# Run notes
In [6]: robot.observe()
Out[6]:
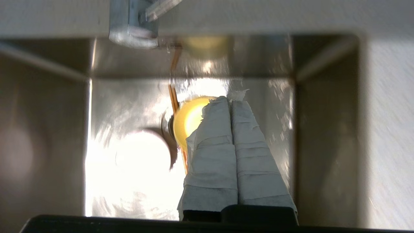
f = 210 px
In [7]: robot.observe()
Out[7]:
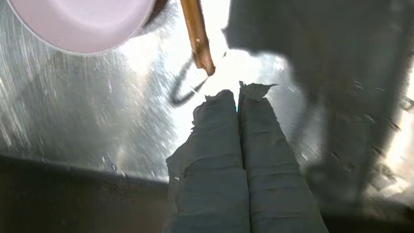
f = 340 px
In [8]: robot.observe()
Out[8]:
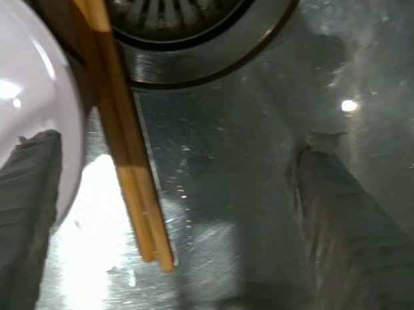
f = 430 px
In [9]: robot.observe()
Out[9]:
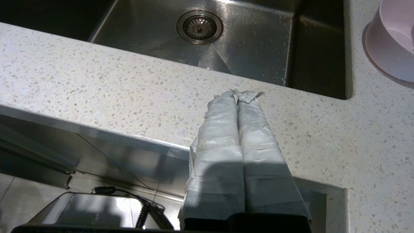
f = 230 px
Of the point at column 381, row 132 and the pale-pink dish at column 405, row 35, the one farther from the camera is the pale-pink dish at column 405, row 35.
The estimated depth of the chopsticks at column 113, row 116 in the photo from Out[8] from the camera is 7.3 inches.
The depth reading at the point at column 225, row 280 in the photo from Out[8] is 8.9 inches.
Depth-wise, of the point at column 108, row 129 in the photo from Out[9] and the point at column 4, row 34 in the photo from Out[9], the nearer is the point at column 108, row 129 in the photo from Out[9].
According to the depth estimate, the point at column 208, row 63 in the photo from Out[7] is 11.8 inches from the camera.
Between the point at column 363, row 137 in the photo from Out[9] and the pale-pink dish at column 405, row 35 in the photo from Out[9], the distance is 6.8 inches.
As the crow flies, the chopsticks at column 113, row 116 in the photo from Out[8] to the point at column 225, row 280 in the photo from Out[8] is 4.1 inches.
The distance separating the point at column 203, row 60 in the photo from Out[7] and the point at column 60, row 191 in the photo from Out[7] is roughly 7.2 inches.
